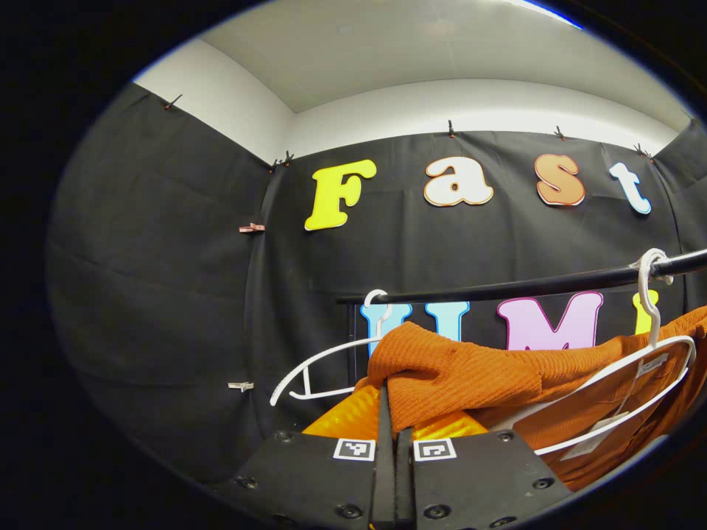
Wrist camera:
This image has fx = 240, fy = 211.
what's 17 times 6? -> 17 times 6 is 102.
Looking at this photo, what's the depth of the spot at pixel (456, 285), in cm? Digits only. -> 64.3
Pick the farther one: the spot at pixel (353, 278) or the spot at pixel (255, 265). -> spot at pixel (255, 265)
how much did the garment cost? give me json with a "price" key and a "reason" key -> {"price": null, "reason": "can't tell from the photo, no readable price is visible"}
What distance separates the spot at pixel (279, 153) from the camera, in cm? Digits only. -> 187.7
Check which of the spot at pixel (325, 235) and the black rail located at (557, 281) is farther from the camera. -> spot at pixel (325, 235)
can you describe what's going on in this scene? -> a gripper with two black-and-white square markers is in front of an orange-brown ribbed garment, which is bunched up near its jaws and partly on a white hanger. a black rail with white hangers runs across the view. behind it, colorful letters are stuck on black fabric, with the top row spelling "fast".
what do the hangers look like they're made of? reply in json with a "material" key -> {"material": "plastic"}
